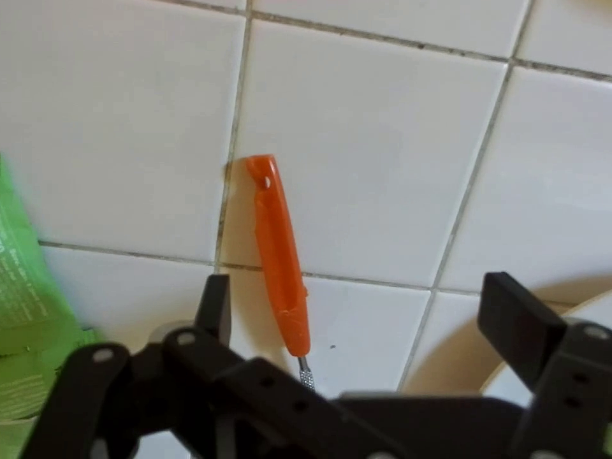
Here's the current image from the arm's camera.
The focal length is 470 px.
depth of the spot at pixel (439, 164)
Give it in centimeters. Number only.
22.1
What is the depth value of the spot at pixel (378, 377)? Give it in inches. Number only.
10.6
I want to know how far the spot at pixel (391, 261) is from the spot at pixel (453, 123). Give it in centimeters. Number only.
7.1
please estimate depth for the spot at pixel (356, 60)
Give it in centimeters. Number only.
19.9
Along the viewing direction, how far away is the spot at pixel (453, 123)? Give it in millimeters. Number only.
214
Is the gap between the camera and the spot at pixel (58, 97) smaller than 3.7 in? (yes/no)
no
